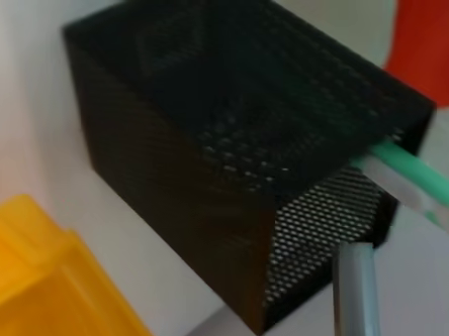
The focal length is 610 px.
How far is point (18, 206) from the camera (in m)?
0.21
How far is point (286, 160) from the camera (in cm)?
17.8
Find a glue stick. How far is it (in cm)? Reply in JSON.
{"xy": [434, 198], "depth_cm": 20.2}
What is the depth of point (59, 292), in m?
0.22
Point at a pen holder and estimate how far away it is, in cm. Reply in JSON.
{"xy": [220, 150], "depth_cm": 18.2}
